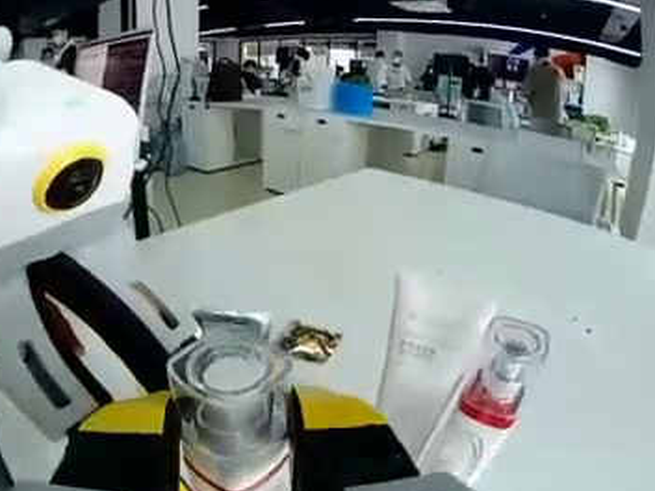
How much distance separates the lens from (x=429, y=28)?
16.306ft

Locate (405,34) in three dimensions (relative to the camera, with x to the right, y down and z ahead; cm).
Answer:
(128.1, -299.9, 503.7)

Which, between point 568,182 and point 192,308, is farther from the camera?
point 568,182

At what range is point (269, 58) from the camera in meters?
4.88

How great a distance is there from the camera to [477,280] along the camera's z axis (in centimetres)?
60.3

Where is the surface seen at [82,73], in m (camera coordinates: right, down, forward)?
(-0.524, -0.384, 0.674)

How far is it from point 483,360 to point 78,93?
0.23 meters

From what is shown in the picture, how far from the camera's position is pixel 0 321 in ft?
0.31

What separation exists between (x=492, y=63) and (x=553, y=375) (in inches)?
190.51

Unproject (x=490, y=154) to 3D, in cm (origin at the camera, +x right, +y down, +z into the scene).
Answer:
(56.0, -28.7, 120.9)

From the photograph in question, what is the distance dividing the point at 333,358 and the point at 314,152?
8.542ft

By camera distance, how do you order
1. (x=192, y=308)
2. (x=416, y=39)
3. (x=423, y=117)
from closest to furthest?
1. (x=192, y=308)
2. (x=423, y=117)
3. (x=416, y=39)

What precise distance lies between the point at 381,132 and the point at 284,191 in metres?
0.93

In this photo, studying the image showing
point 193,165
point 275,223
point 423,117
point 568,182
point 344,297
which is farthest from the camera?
point 193,165

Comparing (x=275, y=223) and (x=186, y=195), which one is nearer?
(x=275, y=223)

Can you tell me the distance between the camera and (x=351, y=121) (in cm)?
260.5

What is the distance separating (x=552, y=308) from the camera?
530 mm

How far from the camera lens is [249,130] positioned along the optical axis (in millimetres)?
3675

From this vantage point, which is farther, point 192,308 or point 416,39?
point 416,39

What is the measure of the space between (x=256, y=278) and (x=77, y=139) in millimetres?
475

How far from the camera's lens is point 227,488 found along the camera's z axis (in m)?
0.10

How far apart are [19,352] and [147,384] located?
0.195 ft

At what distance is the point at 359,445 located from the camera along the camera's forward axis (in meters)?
0.08
